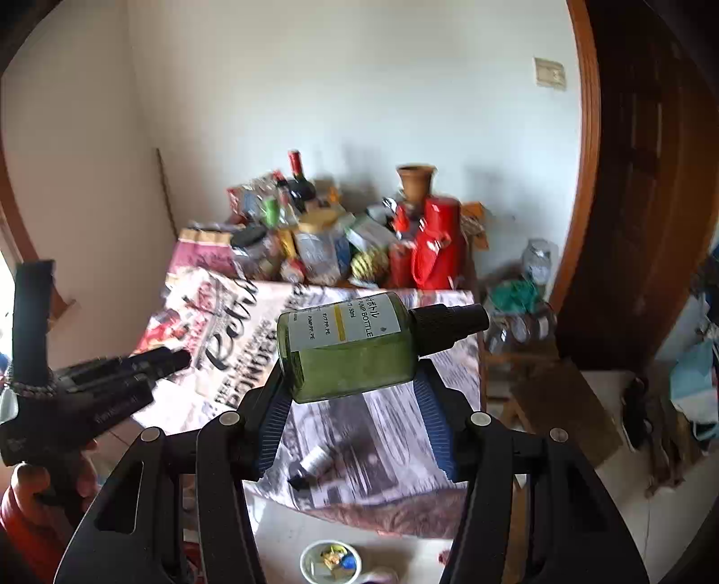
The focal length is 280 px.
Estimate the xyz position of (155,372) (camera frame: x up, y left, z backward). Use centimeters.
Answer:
(-4.8, 12.4, -13.8)

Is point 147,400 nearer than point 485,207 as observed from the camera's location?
Yes

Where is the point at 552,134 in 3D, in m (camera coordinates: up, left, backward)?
(0.441, -0.545, -0.501)

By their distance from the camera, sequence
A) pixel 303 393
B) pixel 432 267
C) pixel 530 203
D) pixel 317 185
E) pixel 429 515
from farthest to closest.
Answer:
pixel 317 185 → pixel 530 203 → pixel 432 267 → pixel 429 515 → pixel 303 393

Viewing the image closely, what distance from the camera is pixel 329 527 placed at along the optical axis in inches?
29.27

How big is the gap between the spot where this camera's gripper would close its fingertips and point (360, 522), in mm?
262

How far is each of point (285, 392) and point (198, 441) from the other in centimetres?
4.4

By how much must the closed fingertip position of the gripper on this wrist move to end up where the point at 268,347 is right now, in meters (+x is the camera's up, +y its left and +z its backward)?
(-0.060, 0.160, -0.376)

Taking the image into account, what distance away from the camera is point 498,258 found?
0.80 meters

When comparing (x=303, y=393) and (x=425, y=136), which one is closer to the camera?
(x=303, y=393)

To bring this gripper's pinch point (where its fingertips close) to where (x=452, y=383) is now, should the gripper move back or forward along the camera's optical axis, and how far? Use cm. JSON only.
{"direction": "forward", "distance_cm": 25.9}

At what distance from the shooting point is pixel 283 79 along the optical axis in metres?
0.61

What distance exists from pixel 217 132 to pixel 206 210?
33.9 cm

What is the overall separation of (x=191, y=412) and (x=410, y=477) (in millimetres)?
376

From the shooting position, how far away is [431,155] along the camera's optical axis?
672mm

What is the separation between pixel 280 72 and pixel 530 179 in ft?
2.58

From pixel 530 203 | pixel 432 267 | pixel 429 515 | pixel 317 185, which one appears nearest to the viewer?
pixel 429 515

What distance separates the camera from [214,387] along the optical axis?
44.1 centimetres

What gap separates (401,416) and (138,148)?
1.30 metres

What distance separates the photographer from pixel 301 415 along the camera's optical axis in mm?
384

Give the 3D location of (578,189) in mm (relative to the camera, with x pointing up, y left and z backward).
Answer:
(314, -662, -558)

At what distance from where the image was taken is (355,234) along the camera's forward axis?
0.65 metres

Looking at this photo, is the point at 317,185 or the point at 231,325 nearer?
the point at 231,325

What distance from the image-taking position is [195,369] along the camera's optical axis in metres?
0.48

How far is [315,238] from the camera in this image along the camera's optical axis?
570mm

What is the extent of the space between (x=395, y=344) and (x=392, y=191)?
0.76m

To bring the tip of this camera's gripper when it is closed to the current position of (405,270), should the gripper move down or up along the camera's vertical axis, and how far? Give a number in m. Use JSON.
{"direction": "up", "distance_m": 0.092}
